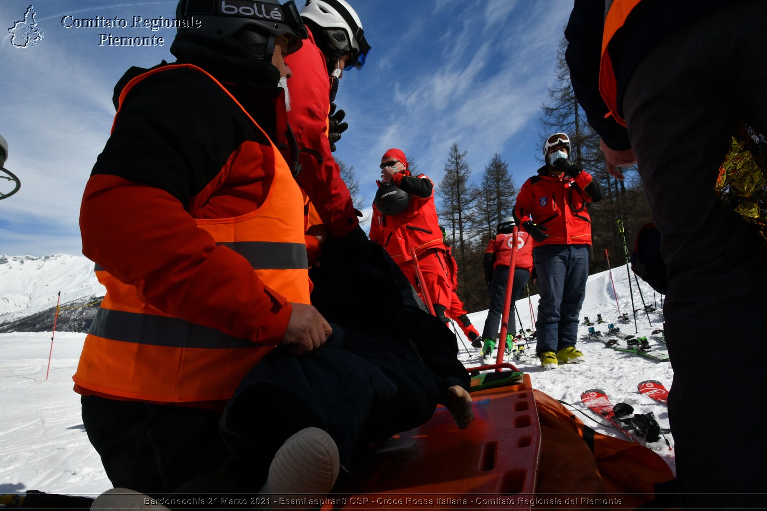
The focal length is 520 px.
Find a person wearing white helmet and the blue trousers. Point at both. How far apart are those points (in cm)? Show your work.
Person wearing white helmet: pixel (560, 247), depth ≈ 455.6 cm
Blue trousers: pixel (559, 294), depth ≈ 442.5 cm
Difference in the image plane ≈ 40.6 cm
Depth difference = 455.6 - 442.5 = 13.1 cm
Distance = sqrt(difference in the image plane^2 + depth difference^2) = sqrt(40.6^2 + 13.1^2) = 42.7 cm
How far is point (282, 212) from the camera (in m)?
1.674
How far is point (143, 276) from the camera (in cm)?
138.8
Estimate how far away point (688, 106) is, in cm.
133.3
